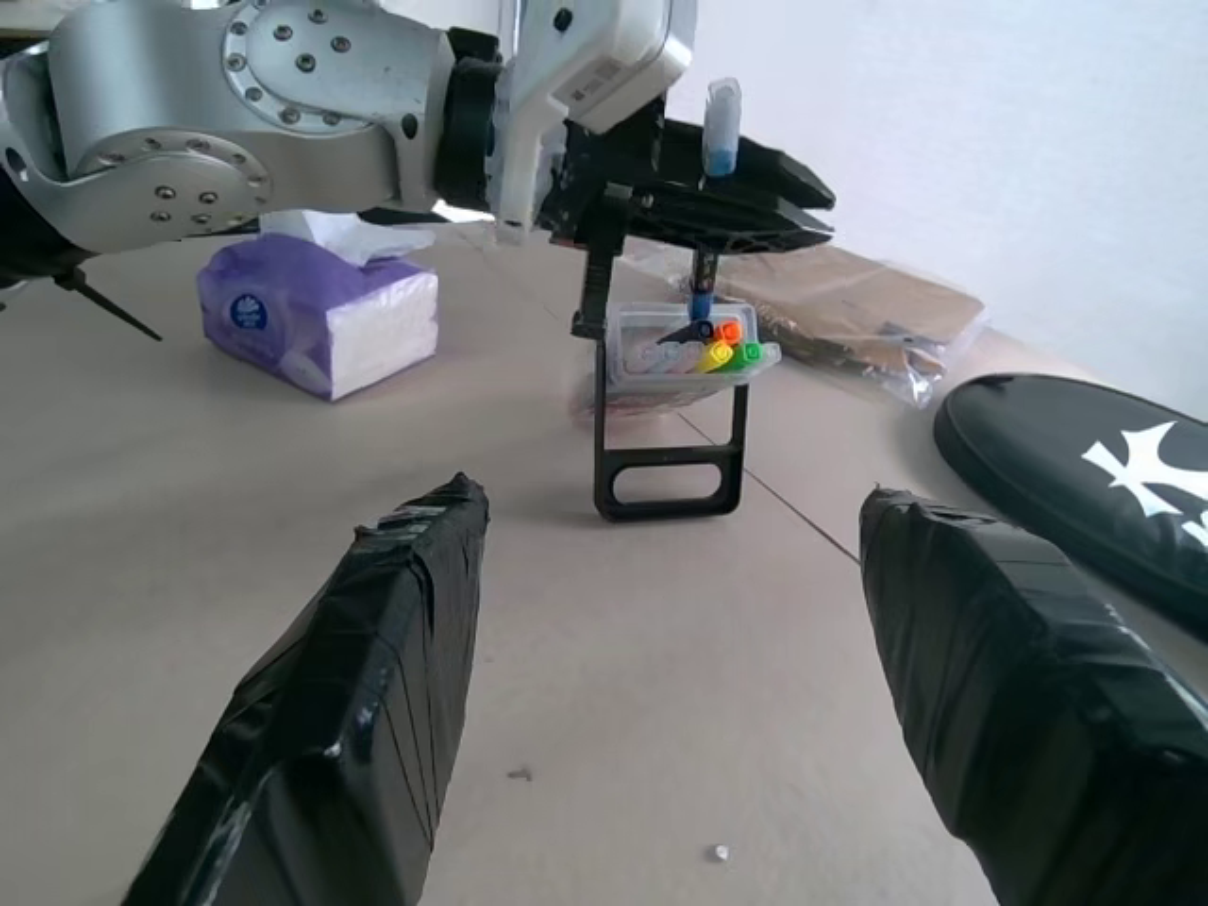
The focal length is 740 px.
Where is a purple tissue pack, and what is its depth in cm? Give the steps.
Position in the image: (333, 325)
Edges: (200, 296), (435, 343)
Span in pixels = sqrt((435 - 200)^2 + (343 - 296)^2) = 240 px
True span ≈ 13.9 cm
Depth = focal length * true span / span in pixels = 740 * 13.9 / 240 = 42.9 cm
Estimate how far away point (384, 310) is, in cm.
42.3
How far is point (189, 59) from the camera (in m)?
0.222
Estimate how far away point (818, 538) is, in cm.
35.6
